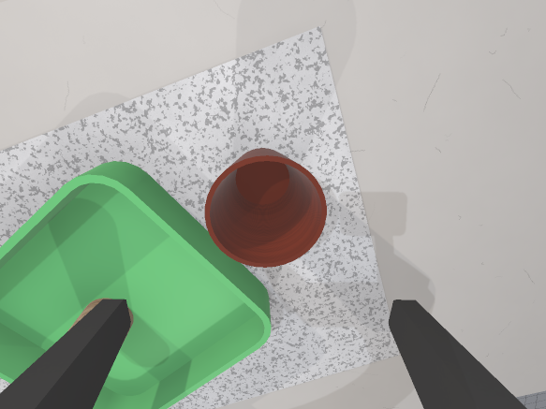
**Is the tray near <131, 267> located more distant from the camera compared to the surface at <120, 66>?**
yes

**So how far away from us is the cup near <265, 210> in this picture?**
9.3 inches

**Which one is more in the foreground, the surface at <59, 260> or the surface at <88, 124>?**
the surface at <88, 124>

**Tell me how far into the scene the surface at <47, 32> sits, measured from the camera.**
7.7 inches

